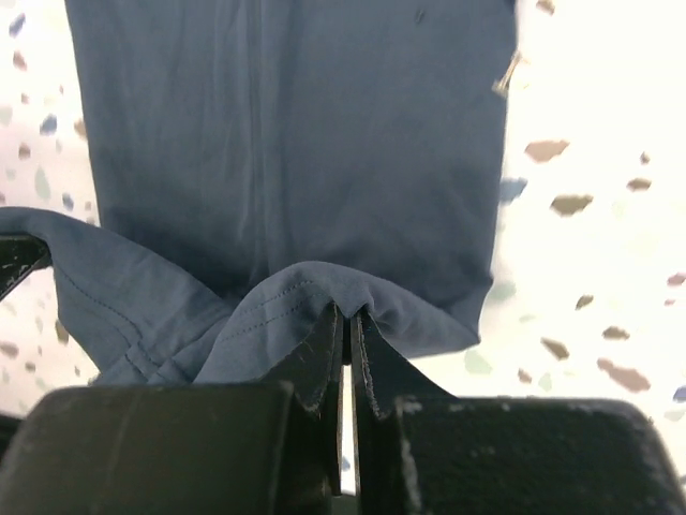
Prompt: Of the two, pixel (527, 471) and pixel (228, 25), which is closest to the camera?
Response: Pixel (527, 471) sits closer.

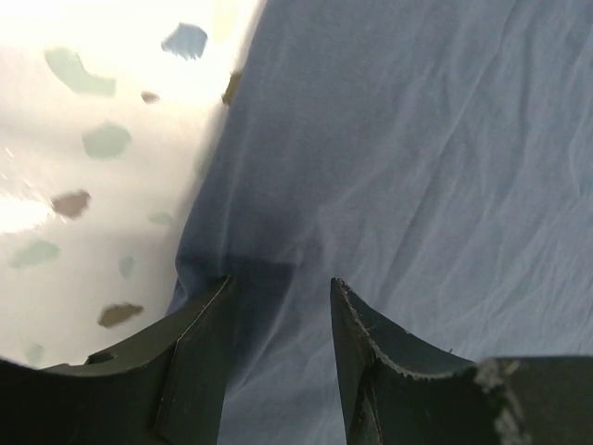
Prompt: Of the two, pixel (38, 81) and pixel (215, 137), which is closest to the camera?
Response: Pixel (38, 81) sits closer.

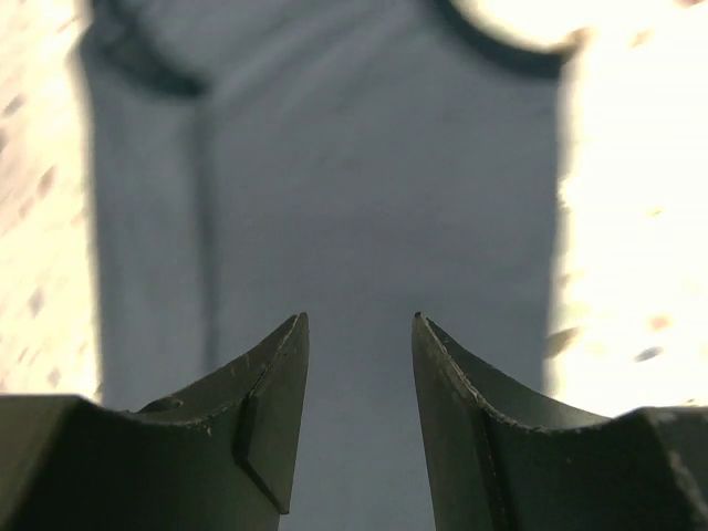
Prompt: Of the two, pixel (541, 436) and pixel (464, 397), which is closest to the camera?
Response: Pixel (541, 436) sits closer.

